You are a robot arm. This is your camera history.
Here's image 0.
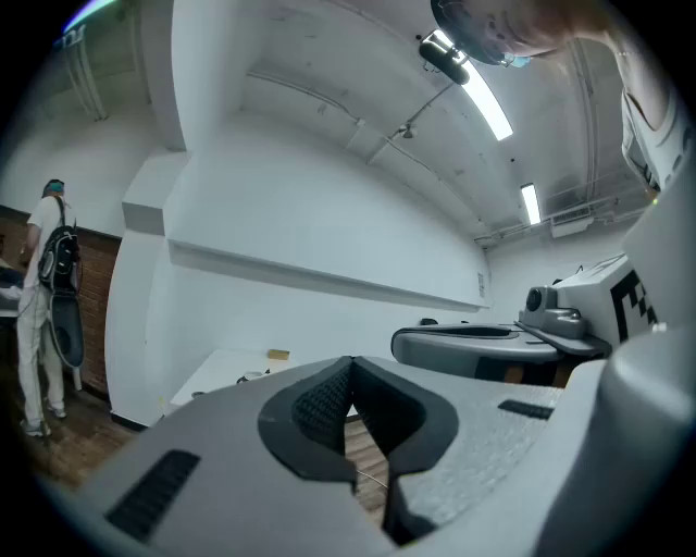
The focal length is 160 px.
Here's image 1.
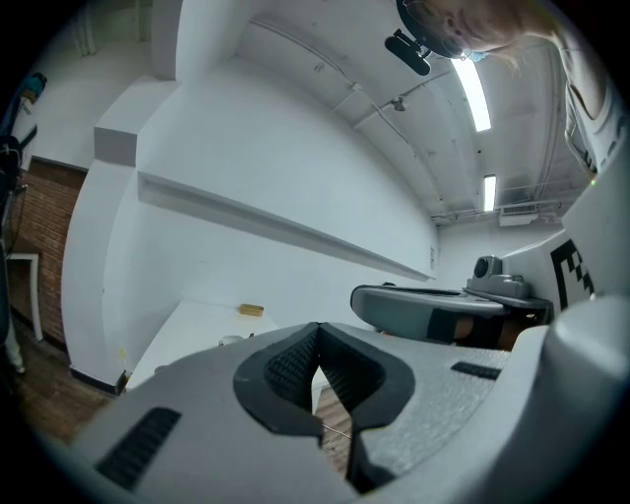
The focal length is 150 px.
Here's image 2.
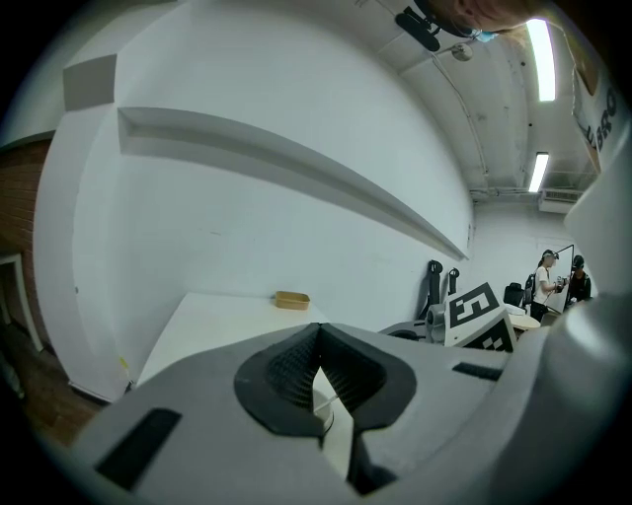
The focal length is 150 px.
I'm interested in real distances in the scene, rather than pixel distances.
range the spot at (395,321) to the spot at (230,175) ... 1.87 m
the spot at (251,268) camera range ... 0.69 m
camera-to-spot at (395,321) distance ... 1.42 m
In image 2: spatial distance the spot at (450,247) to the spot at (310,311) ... 2.58 m
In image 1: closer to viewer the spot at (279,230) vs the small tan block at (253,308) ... the small tan block at (253,308)
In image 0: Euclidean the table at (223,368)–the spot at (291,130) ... 2.36 m
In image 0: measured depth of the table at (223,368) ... 0.72 m
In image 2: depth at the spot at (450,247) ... 1.97 m
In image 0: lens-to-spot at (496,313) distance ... 3.28 m
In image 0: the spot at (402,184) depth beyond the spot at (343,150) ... 0.48 m
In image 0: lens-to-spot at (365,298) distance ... 1.76 m
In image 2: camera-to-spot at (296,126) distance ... 0.54 m
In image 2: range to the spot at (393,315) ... 1.38 m
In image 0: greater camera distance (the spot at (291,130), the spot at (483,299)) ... the spot at (483,299)
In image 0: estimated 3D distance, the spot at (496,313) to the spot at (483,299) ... 0.71 m
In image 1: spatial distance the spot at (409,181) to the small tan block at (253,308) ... 3.31 m
